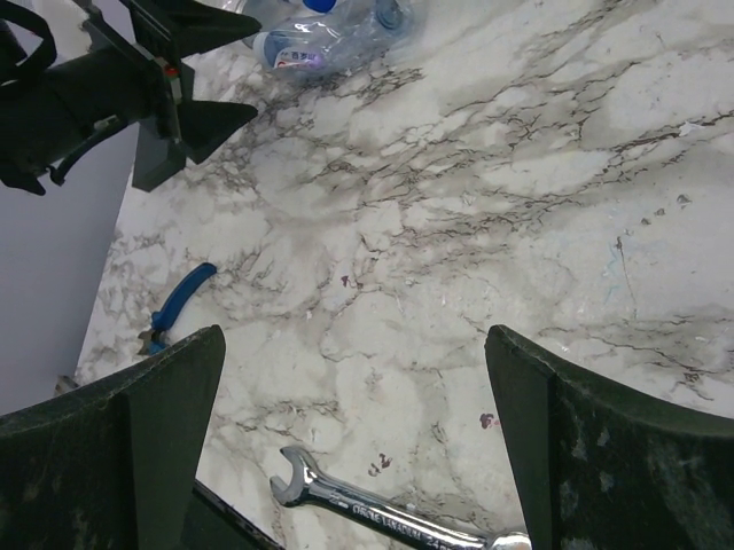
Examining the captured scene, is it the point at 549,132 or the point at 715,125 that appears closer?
the point at 715,125

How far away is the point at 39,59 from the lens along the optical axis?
0.310 meters

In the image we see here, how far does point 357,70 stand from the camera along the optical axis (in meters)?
0.402

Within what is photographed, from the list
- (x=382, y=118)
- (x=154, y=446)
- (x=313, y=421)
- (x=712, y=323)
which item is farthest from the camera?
(x=382, y=118)

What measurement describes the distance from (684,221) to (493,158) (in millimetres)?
116

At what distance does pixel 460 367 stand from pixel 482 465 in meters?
0.057

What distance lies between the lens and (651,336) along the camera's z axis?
0.708 feet

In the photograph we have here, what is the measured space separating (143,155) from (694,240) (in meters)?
0.636

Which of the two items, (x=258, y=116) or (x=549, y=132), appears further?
(x=258, y=116)

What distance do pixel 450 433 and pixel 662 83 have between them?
0.229 meters

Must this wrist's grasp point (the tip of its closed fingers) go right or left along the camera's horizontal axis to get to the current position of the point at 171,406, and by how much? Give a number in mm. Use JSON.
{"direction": "left", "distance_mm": 44}

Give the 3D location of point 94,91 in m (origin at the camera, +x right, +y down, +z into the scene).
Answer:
(-0.202, -0.137, 0.326)

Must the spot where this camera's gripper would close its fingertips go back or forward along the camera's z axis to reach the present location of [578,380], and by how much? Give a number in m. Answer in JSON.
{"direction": "back", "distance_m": 0.055}

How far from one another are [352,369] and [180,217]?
1.150 feet

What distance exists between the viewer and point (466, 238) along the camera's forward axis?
0.293m

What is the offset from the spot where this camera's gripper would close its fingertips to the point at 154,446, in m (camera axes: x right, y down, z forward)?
(-0.044, 0.019, -0.047)

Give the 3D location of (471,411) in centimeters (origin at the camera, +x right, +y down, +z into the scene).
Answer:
(6.0, 7.9, 26.6)

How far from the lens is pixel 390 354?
1.025ft

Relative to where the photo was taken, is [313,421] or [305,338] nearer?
[313,421]

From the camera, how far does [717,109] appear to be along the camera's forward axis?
21.8 centimetres

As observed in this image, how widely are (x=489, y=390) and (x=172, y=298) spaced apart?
37.2 centimetres

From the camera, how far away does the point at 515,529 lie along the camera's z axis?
0.236 m

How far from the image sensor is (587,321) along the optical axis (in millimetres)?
236

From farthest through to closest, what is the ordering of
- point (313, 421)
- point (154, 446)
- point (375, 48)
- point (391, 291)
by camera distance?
1. point (375, 48)
2. point (313, 421)
3. point (391, 291)
4. point (154, 446)

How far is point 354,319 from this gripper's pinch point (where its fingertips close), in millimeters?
191

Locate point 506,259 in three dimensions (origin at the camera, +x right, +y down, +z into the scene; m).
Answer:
(0.082, -0.011, 0.273)

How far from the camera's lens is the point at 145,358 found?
0.538m
